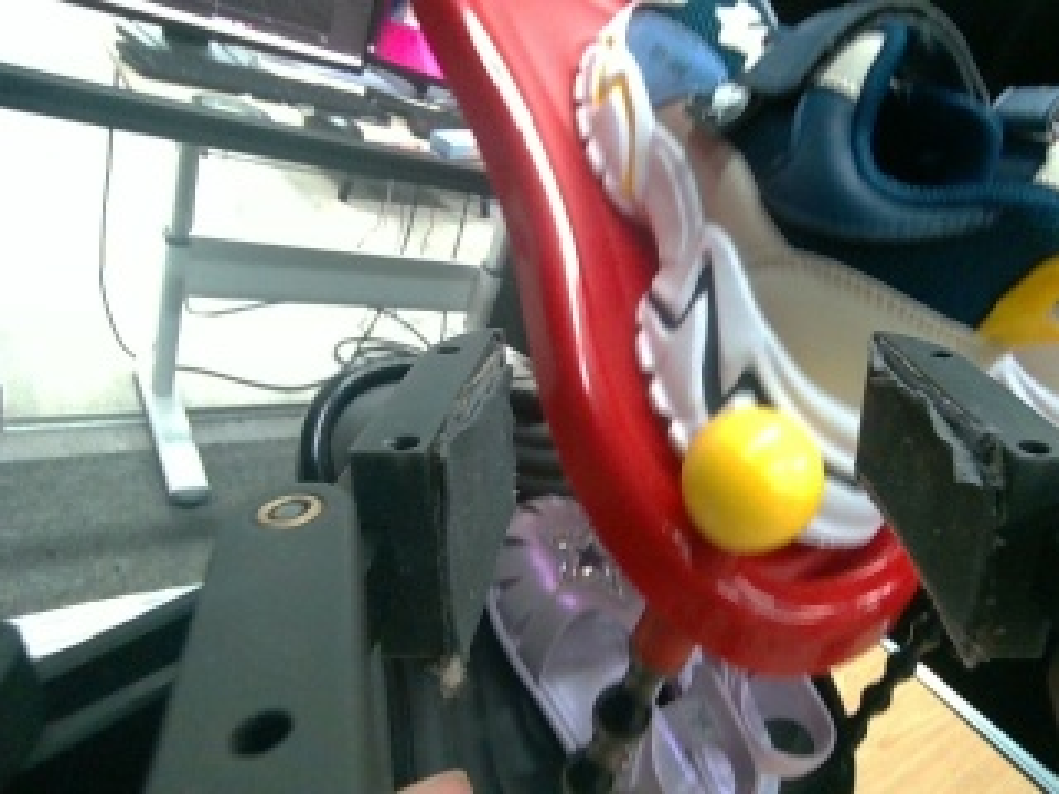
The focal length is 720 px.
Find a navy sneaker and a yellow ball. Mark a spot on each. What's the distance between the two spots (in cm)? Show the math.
Navy sneaker: at (862, 203), depth: about 16.1 cm
Yellow ball: at (752, 468), depth: about 15.1 cm
Gap in the image plane: about 6.4 cm
Depth gap = 16.1 - 15.1 = 1.0 cm
Straight-line distance = sqrt(gap in the image plane^2 + depth gap^2) = sqrt(6.4^2 + 1.0^2) = 6.5 cm
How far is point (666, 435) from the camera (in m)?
0.190
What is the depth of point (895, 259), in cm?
15.8
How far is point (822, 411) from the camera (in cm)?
17.3
